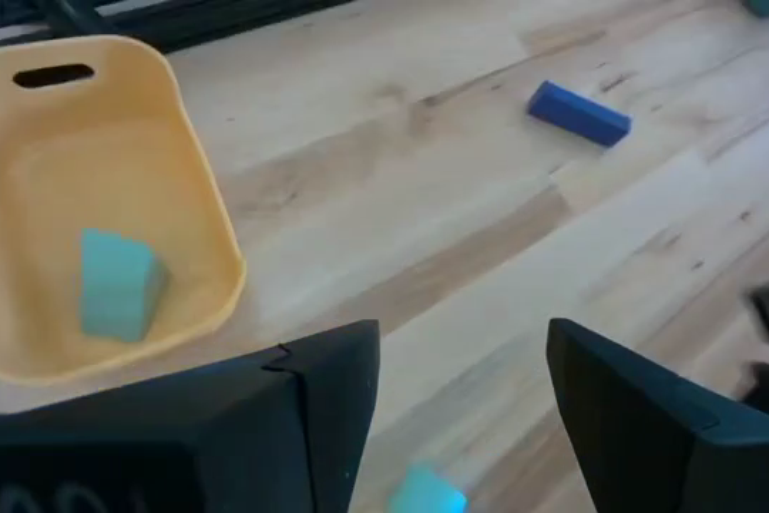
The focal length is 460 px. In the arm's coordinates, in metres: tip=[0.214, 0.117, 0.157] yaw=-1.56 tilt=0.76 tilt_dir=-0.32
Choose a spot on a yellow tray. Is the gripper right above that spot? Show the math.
Yellow tray: pixel (83, 154)
Going straight down, the gripper lands at: (354, 394)
Error right in the picture ≈ -0.159 m
Error up in the picture ≈ 0.125 m
Picture right, in the arm's axes = (cos(yaw), sin(yaw)) = (cos(-1.56), sin(-1.56)) = (0.011, -1.000)
Picture up, in the arm's axes = (-sin(yaw), cos(yaw)) = (1.000, 0.011)
Move = error right · picture right + error up · picture up = -0.159 · (0.011, -1.000) + 0.125 · (1.000, 0.011) = (0.123, 0.160) m
Target = tip + move = (0.214, 0.117) + (0.123, 0.160) = (0.337, 0.277) m
Length of the move = √(0.123² + 0.160²) = 0.202 m
Lined up (within 0.02 m)? 0.202 ≥ 0.02, so no
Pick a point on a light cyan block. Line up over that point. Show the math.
Light cyan block: pixel (124, 272)
Going straight down, the gripper lands at: (354, 394)
Error right in the picture ≈ -0.116 m
Error up in the picture ≈ 0.051 m
Picture right, in the arm's axes = (cos(yaw), sin(yaw)) = (cos(-1.56), sin(-1.56)) = (0.011, -1.000)
Picture up, in the arm's axes = (-sin(yaw), cos(yaw)) = (1.000, 0.011)
Move = error right · picture right + error up · picture up = -0.116 · (0.011, -1.000) + 0.051 · (1.000, 0.011) = (0.050, 0.117) m
Target = tip + move = (0.214, 0.117) + (0.050, 0.117) = (0.264, 0.234) m
Length of the move = √(0.050² + 0.117²) = 0.127 m
Lined up already (within 0.02 m)? 0.127 ≥ 0.02, so no
